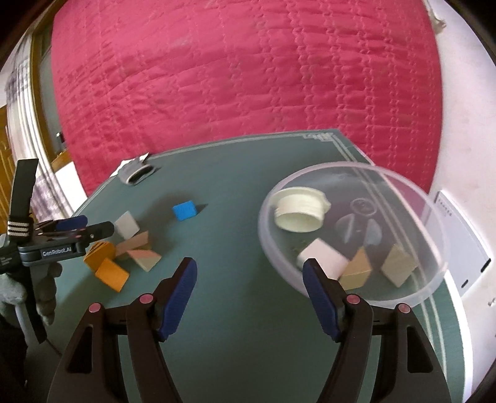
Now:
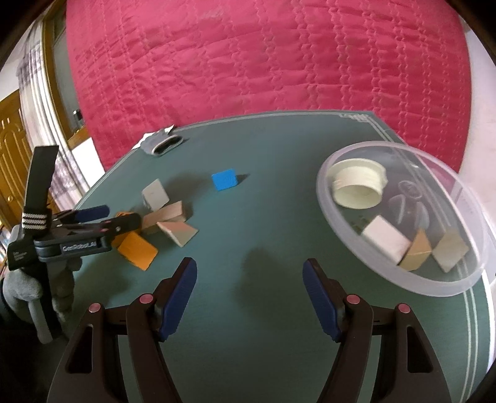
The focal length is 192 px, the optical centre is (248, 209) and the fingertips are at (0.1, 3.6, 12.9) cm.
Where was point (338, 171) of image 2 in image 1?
[278, 200]
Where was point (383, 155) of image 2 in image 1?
[330, 177]
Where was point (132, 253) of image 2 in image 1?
[107, 277]
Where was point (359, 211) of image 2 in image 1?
[302, 235]
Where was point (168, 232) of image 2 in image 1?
[136, 259]
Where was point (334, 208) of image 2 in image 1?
[270, 236]
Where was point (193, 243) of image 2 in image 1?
[158, 268]
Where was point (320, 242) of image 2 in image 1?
[263, 265]
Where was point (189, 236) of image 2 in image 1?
[154, 262]
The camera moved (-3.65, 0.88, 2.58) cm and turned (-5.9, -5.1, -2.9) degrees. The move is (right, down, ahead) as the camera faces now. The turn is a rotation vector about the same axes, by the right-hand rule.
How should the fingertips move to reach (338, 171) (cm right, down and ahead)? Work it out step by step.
Match in image 1: (278, 200)
Lens distortion: too large to triangulate
Depth by eye: about 17.3 cm
Right of the camera: about 8.9 cm
Down from the camera: about -3.8 cm
From the fingertips = (right, down, depth) - fingertips = (8.9, -3.8, 17.3) - (0.1, 3.6, 12.9) = (8.8, -7.4, 4.4) cm
Is that point where the fingertips would close? no
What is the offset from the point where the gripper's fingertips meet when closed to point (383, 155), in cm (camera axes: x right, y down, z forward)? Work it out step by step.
Match in image 1: (330, 177)
Lens distortion: too large to triangulate
Depth by eye: about 21.4 cm
Right of the camera: about 19.2 cm
Down from the camera: about -7.7 cm
From the fingertips = (right, down, depth) - fingertips = (19.2, -7.7, 21.4) - (0.1, 3.6, 12.9) = (19.1, -11.3, 8.5) cm
Is that point where the fingertips would close? no
